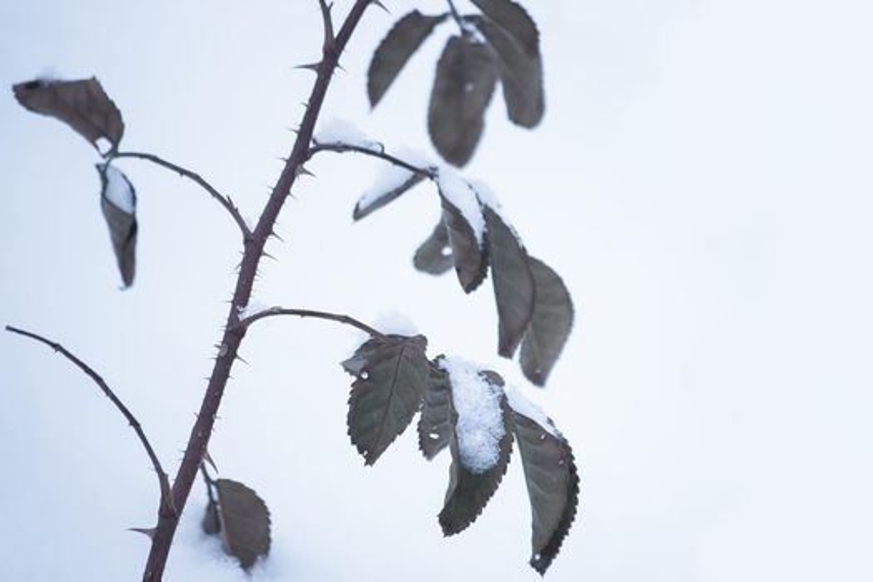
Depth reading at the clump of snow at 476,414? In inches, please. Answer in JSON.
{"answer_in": 10.4}

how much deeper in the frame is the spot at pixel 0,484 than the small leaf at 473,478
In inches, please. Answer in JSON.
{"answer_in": 4.5}

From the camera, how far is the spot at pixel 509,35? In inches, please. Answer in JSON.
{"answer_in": 11.3}

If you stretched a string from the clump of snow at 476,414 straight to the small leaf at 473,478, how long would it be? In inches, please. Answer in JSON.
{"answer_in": 0.6}

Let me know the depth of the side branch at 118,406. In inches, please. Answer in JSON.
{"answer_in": 10.9}

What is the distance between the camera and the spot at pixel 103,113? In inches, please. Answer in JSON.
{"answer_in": 11.2}

